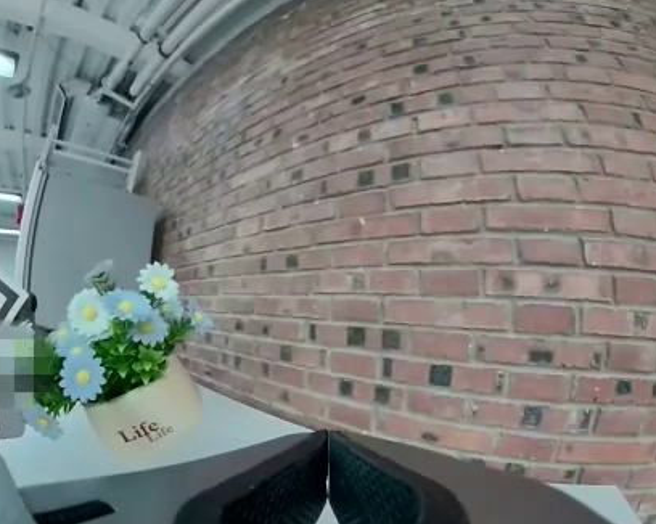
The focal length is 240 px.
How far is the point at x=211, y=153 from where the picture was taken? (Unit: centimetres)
92.4 centimeters
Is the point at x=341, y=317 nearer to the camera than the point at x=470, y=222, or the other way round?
The point at x=470, y=222
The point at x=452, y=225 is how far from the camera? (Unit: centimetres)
43.2 centimeters
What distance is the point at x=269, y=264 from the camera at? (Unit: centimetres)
64.8 centimeters
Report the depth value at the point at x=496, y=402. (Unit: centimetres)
32.5 centimeters
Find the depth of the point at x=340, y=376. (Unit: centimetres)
48.5 centimeters
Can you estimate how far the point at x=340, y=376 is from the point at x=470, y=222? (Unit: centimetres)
40.6 centimeters
